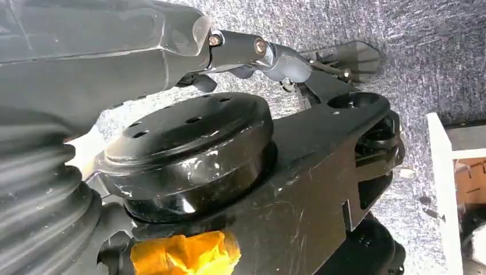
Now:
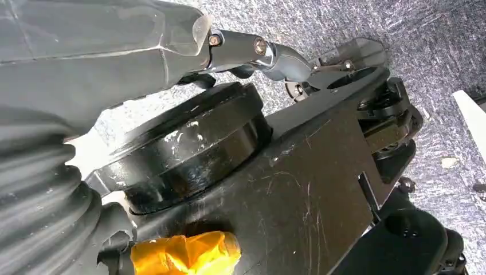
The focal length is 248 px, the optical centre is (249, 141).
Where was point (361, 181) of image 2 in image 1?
[344, 208]
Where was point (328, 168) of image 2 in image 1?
[321, 197]
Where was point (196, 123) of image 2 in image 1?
[216, 152]
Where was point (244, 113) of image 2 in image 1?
[259, 141]
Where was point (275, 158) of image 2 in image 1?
[280, 189]
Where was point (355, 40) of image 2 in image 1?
[355, 43]
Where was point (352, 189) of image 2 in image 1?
[336, 214]
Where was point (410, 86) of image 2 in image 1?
[393, 99]
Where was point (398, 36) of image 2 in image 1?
[395, 49]
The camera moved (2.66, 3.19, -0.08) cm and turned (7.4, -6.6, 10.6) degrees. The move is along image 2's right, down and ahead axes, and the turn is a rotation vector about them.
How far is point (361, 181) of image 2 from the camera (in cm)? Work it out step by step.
Match in image 1: (344, 208)
Lens distortion: small
Corrected for the turn = (344, 208) rotated by (-7.4, 6.6, -10.6) degrees = (398, 225)
Disparity in y = 225 − 181 = 44 px
Pixels from centre = 225 − 141 = 84 px
Depth = (focal length × move down − pixels from centre × move ahead) ÷ disparity = (248 × 3.19 − 84 × (-0.08)) ÷ 44 = (791.12 − (-6.72)) ÷ 44 = 797.84 ÷ 44 = 18.1 cm
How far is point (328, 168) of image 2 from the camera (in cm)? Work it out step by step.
Match in image 1: (321, 197)
Lens distortion: small
Corrected for the turn = (321, 197) rotated by (-7.4, 6.6, -10.6) degrees = (369, 217)
Disparity in y = 217 − 168 = 49 px
Pixels from centre = 217 − 141 = 76 px
Depth = (focal length × move down − pixels from centre × move ahead) ÷ disparity = (248 × 3.19 − 76 × (-0.08)) ÷ 49 = (791.12 − (-6.08)) ÷ 49 = 797.2 ÷ 49 = 16.3 cm
